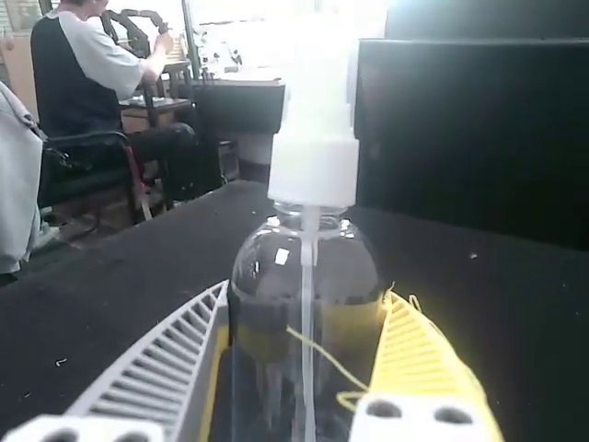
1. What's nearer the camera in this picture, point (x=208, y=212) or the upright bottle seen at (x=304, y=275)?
It looks like the upright bottle seen at (x=304, y=275) is nearer.
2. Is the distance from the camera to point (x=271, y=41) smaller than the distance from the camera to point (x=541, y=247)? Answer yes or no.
No.
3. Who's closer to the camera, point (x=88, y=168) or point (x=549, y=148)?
Pretty sure it's point (x=549, y=148).
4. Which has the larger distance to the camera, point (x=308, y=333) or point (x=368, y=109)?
Point (x=368, y=109) is more distant.
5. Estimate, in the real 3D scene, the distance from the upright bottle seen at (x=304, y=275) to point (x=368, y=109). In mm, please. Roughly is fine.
I get 548 mm.
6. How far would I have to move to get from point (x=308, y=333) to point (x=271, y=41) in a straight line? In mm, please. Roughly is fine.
Roughly 2584 mm in a straight line.
